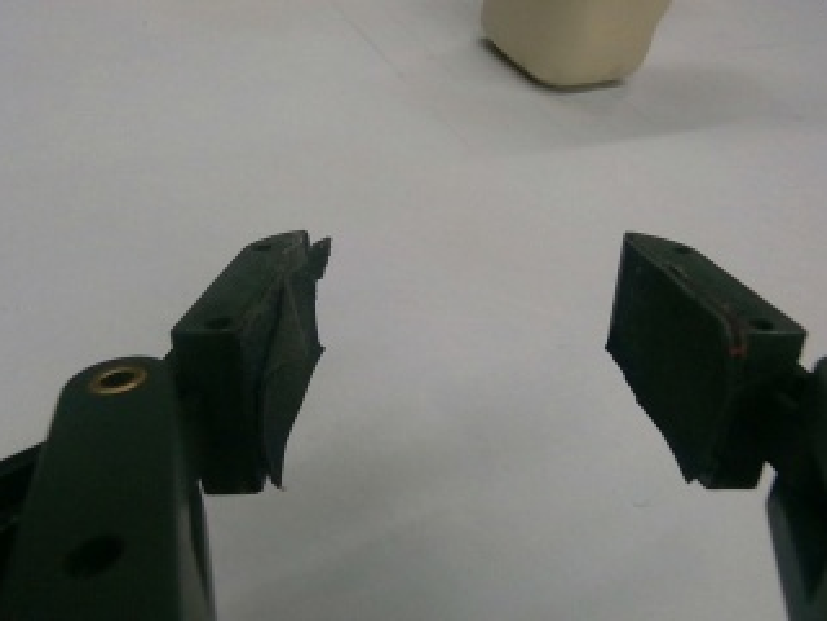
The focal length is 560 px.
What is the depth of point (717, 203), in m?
0.267
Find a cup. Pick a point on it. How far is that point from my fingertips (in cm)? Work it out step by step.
Where the fingertips would meet: pixel (461, 286), depth ~ 10.8 cm
Cup: pixel (575, 40), depth ~ 28.7 cm
Forward = object depth - fingertip depth = 28.7 - 10.8 = 17.9 cm
Right of the fingertips ~ 6.6 cm
Down from the fingertips ~ -13.5 cm
Total distance = sqrt(forward**2 + right**2 + down**2) = sqrt(17.9**2 + 6.6**2 + (-13.5)**2) = 23.4 cm
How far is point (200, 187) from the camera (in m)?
0.206
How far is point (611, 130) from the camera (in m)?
0.295
